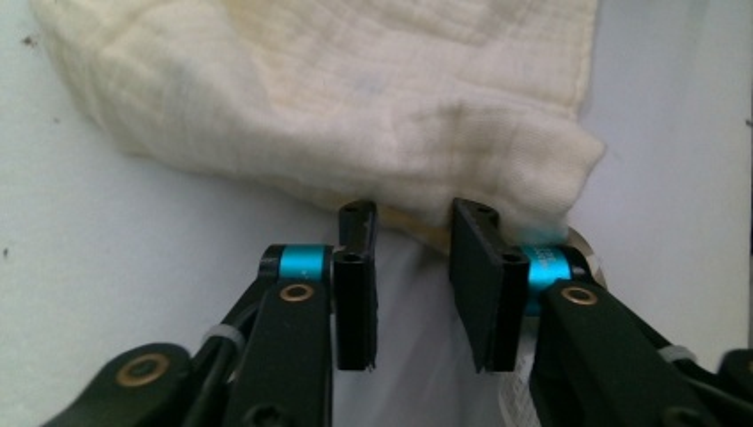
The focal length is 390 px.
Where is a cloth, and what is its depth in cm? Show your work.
Location: (398, 102)
Edges: (98, 123), (576, 123)
Size in pixels = 576 - 98 = 478 px
Actual size ~ 14.5 cm
Distance = focal length * actual size / size in pixels = 390 * 14.5 / 478 = 11.8 cm
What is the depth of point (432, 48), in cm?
15.3
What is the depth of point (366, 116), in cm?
10.5
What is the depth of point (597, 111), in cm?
14.6
